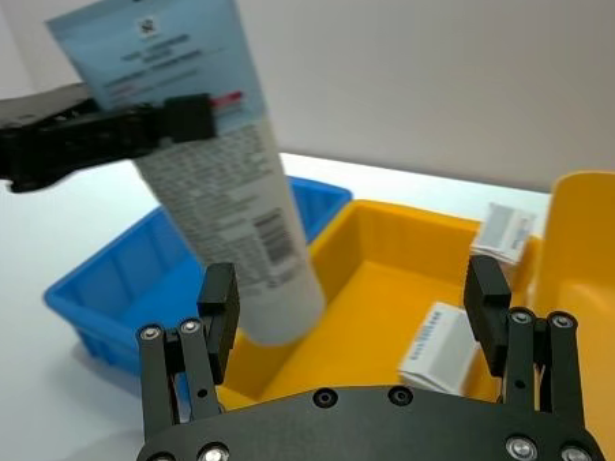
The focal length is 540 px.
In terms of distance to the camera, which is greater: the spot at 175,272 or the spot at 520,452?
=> The spot at 175,272.
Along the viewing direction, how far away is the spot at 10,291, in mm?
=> 583 mm.
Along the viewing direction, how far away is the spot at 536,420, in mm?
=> 112 mm.
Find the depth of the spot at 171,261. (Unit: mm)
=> 568 mm.
